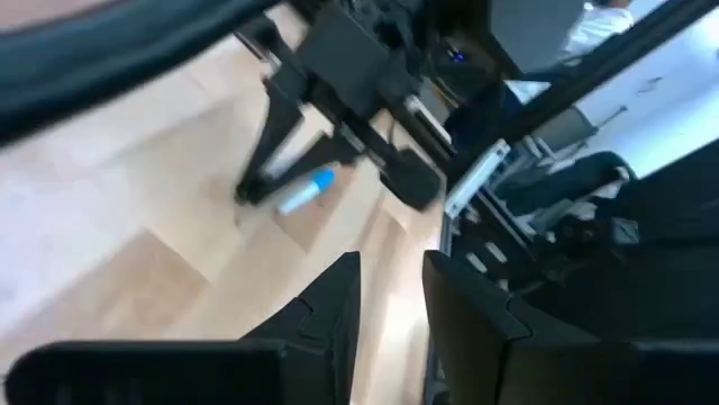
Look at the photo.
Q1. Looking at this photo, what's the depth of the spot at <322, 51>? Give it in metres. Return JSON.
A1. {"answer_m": 0.183}

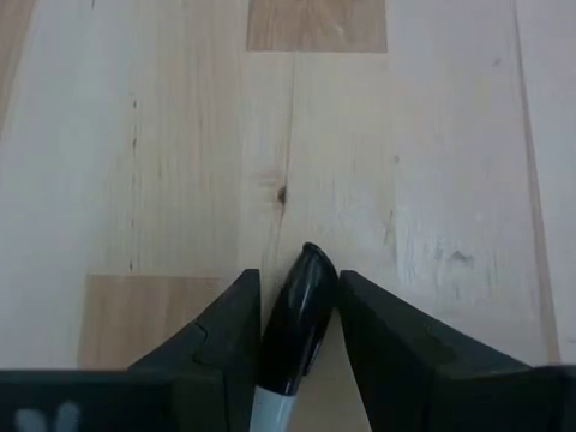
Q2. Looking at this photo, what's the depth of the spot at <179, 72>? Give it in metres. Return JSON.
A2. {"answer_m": 0.114}

